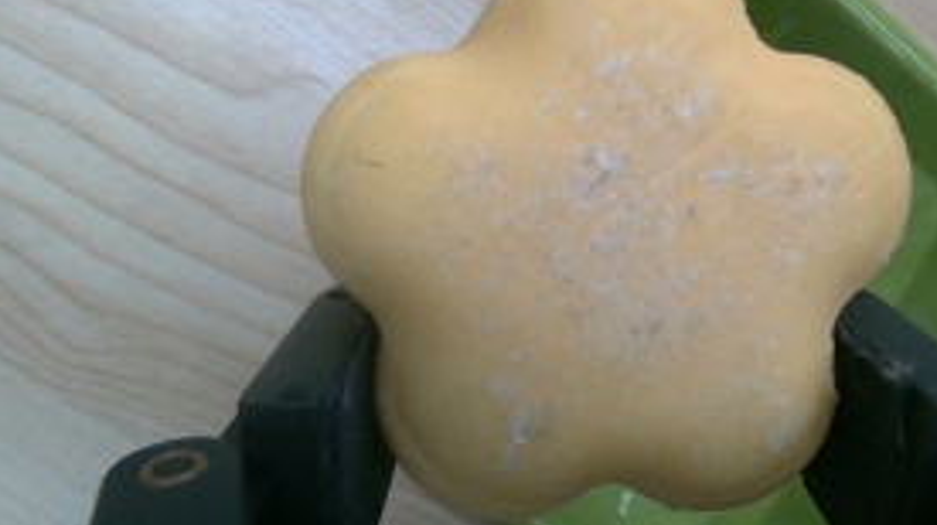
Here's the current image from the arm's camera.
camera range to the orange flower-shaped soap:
7 centimetres
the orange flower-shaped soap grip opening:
6 centimetres
